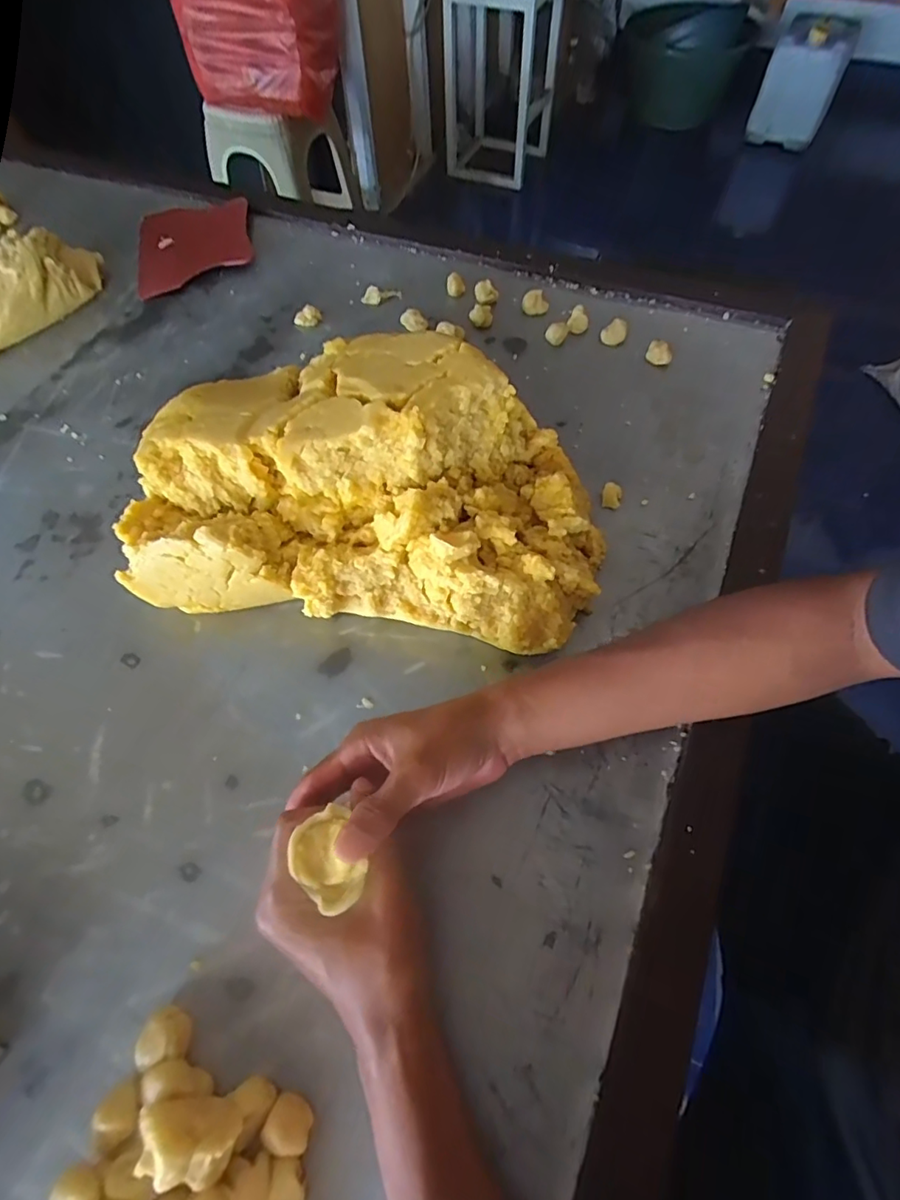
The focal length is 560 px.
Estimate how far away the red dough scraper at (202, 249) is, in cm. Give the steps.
Edges: (138, 263), (252, 244)
Actual span ≈ 13.8 cm
Span in pixels = √((252 - 138)² + (263 - 244)²) = 116 px
Distance = focal length × actual span / span in pixels = 560 × 13.8 / 116 = 66.6 cm
